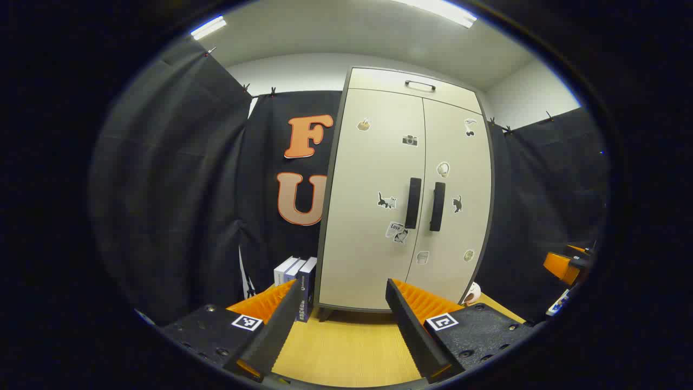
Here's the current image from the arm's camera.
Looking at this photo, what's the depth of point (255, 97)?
The camera is separated from point (255, 97) by 39.3 in.
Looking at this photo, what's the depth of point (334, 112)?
The camera is separated from point (334, 112) by 38.0 in.
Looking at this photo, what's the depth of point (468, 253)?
The camera is separated from point (468, 253) by 16.6 in.
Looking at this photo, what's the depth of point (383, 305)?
The camera is separated from point (383, 305) by 17.7 in.
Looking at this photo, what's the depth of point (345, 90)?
The camera is separated from point (345, 90) by 19.3 in.
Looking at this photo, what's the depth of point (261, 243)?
The camera is separated from point (261, 243) by 38.5 in.
